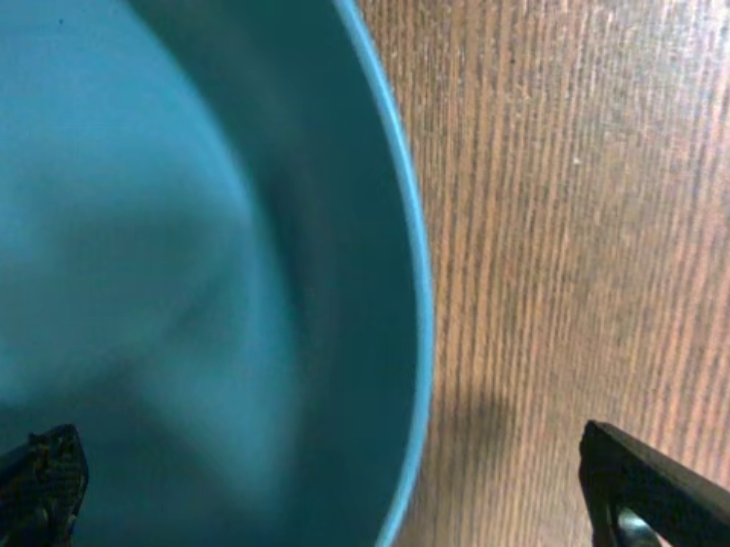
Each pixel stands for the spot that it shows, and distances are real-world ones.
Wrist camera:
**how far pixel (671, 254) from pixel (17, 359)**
0.173 meters.

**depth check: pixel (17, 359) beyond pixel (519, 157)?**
Yep.

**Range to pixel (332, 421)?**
0.109 meters.

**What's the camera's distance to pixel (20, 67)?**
0.115 meters.

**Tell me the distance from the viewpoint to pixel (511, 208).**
0.110 meters.

